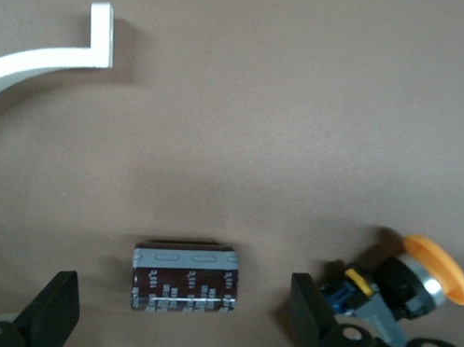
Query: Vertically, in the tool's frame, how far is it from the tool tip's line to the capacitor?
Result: Jog 1.3 cm up.
